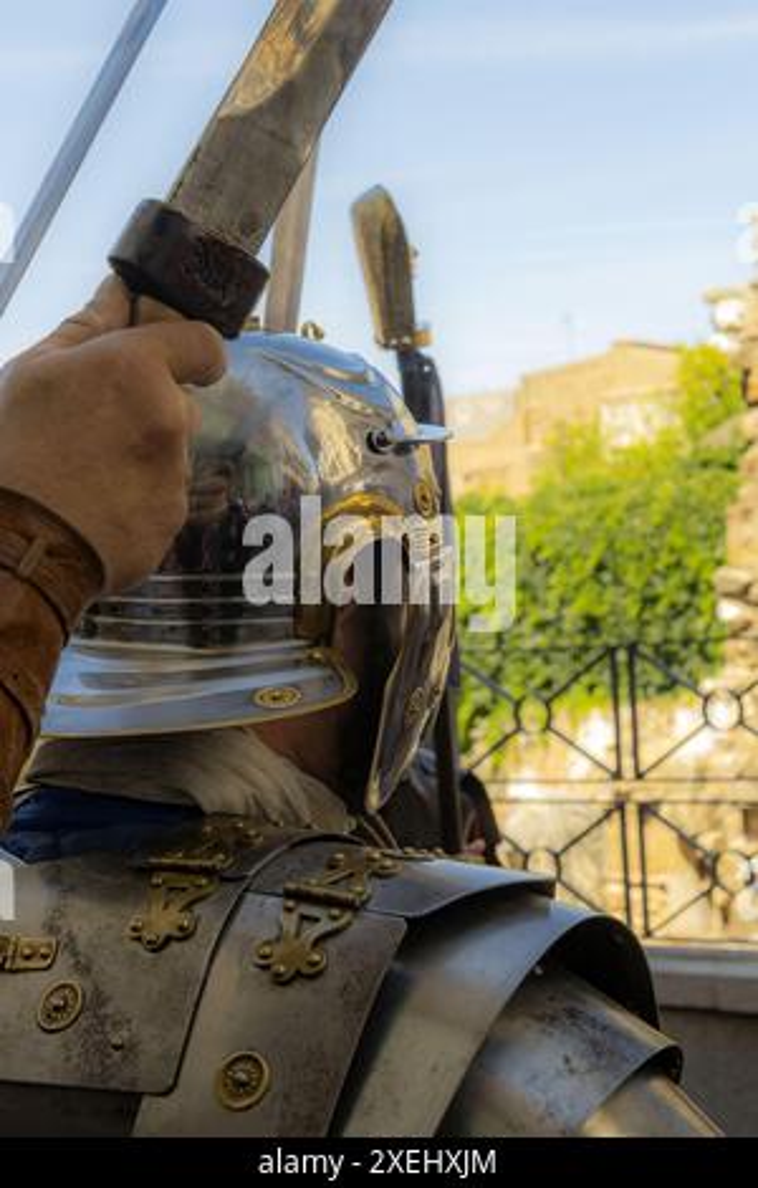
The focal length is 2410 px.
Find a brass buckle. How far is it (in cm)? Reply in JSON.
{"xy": [322, 913], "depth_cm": 134.0}
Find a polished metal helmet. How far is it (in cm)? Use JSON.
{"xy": [276, 643], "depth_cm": 142.9}
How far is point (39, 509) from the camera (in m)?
1.268
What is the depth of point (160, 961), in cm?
133.5
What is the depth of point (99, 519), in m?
1.272
